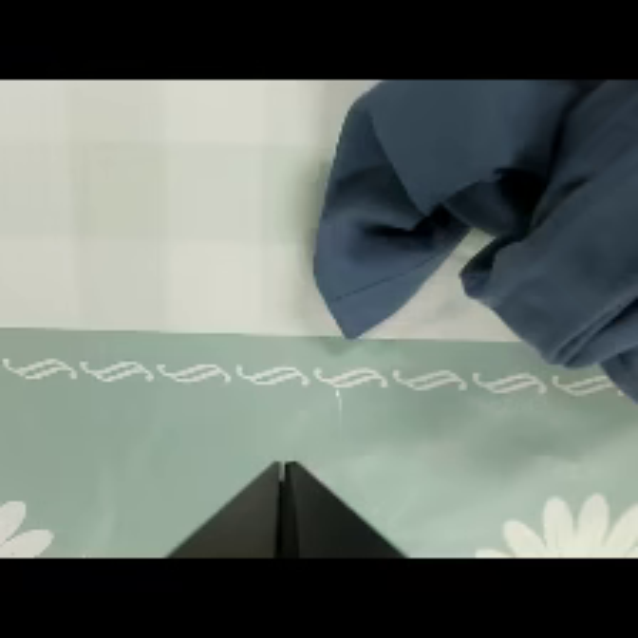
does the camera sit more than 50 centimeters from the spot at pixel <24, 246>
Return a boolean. False
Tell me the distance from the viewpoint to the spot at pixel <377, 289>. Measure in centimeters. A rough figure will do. The camera is 28 centimeters from the spot at pixel <377, 289>.
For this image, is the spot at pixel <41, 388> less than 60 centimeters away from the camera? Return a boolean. True
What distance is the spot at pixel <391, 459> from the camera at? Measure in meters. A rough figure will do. Depth: 0.32 meters.
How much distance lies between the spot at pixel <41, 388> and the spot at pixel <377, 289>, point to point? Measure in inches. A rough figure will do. 7 inches
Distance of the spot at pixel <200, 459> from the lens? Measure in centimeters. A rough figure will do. Somewhere near 32 centimeters.
